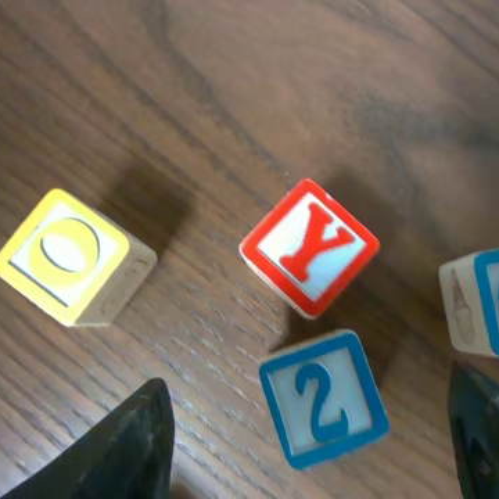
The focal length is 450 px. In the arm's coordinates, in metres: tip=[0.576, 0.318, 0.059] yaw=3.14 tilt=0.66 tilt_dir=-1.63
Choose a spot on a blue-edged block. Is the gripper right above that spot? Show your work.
Blue-edged block: pixel (319, 383)
Going straight down, the gripper lands at: (293, 400)
Gap right in the picture ≈ 0.007 m
Gap up in the picture ≈ 0.005 m
Picture right, in the arm's axes = (cos(yaw), sin(yaw)) = (cos(3.14), sin(3.14)) = (-1.000, 0.002)
Picture up, in the arm's axes = (-sin(yaw), cos(yaw)) = (-0.002, -1.000)
Move = gap right × picture right + gap up × picture up = 0.007 × (-1.000, 0.002) + 0.005 × (-0.002, -1.000) = (-0.007, -0.005) m
New position = tip + move = (0.576, 0.318) + (-0.007, -0.005) = (0.569, 0.313) m
Length of the move = √((-0.007)² + (-0.005)²) = 0.009 m
Lined up (within 0.02 m)? 0.009 < 0.02, so yes
